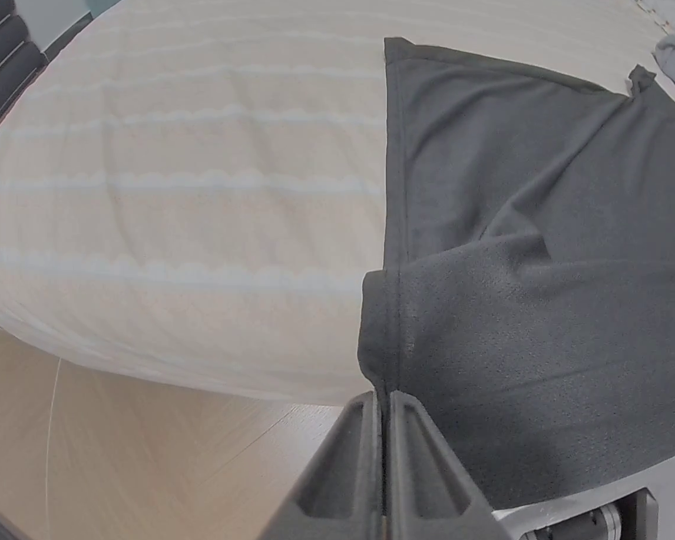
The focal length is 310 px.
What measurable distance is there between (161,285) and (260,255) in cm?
7.4

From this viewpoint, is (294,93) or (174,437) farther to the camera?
(174,437)

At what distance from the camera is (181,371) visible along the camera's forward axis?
25.7 cm

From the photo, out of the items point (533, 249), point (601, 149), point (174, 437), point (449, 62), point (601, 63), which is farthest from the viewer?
point (174, 437)

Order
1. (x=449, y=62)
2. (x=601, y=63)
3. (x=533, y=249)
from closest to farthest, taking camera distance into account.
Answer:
1. (x=533, y=249)
2. (x=449, y=62)
3. (x=601, y=63)

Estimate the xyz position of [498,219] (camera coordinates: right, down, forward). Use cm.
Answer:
(10.8, -3.3, 18.8)

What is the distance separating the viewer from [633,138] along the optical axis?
8.84 inches

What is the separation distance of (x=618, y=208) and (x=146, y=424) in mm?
816

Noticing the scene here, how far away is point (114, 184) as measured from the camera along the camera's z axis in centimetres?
22.8

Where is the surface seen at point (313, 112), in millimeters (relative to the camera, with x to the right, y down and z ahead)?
(-25, -143, 259)

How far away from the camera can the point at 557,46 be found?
337 mm

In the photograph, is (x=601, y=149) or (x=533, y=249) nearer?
(x=533, y=249)

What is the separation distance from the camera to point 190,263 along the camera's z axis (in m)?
0.20

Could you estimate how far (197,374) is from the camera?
259 millimetres

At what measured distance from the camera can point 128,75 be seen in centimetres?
30.1

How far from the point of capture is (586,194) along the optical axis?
0.20m

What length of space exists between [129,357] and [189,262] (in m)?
0.12

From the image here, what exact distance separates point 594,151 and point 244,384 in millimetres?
395

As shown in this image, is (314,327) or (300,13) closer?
(314,327)

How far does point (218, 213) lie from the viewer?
8.58 inches

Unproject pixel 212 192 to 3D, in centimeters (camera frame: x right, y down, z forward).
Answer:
(-9.6, -5.7, 22.4)

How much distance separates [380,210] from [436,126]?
0.333 ft

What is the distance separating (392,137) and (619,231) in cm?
21.2
